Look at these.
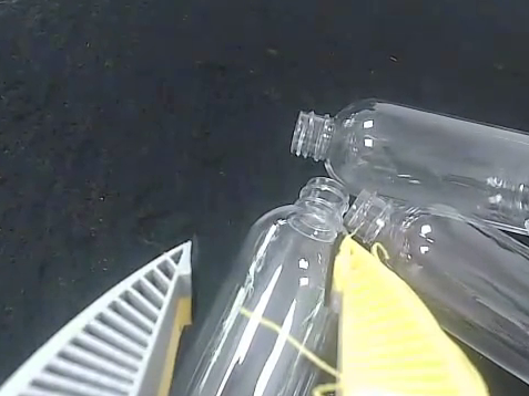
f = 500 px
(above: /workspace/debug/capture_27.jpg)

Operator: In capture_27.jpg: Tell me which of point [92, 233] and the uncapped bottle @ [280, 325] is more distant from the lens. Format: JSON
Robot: {"answer": "point [92, 233]"}
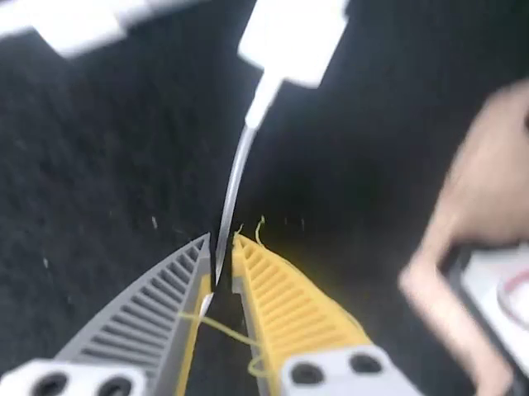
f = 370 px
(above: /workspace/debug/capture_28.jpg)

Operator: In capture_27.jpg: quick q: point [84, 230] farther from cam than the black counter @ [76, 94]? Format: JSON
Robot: {"answer": false}
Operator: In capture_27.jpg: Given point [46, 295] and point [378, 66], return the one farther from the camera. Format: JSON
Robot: {"answer": "point [378, 66]"}
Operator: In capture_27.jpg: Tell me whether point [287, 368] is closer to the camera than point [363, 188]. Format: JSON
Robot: {"answer": true}
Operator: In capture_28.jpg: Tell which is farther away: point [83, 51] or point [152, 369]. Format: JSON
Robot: {"answer": "point [83, 51]"}
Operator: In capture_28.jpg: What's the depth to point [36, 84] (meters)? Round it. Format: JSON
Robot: {"answer_m": 0.13}
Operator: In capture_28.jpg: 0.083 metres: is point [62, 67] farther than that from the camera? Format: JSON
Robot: {"answer": true}
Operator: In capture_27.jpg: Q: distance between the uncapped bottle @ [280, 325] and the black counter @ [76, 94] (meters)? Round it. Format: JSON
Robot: {"answer_m": 0.15}
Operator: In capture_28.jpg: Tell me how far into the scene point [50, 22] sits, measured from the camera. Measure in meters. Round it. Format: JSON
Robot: {"answer_m": 0.12}
